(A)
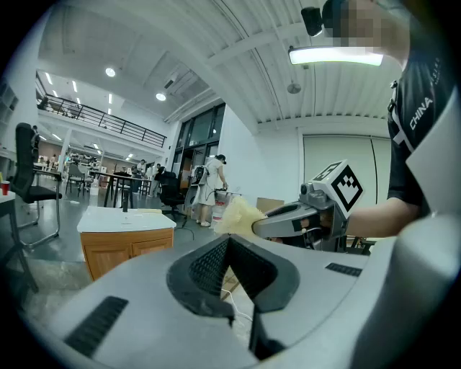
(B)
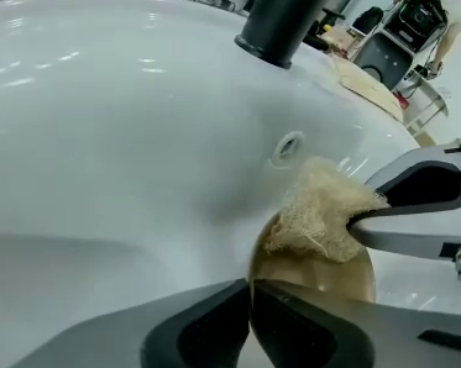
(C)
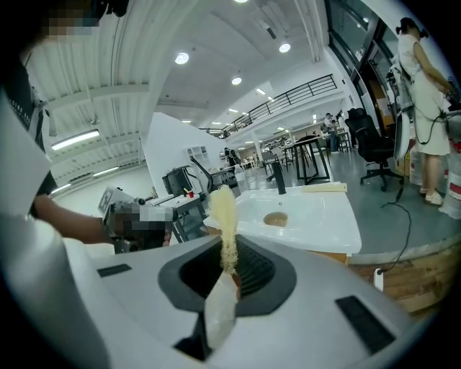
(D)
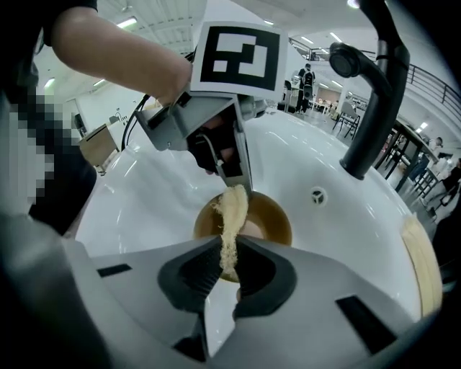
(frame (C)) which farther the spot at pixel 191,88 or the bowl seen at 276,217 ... spot at pixel 191,88
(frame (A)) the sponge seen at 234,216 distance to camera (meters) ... 0.2
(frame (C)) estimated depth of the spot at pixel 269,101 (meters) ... 5.1
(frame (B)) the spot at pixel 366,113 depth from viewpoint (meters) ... 0.2
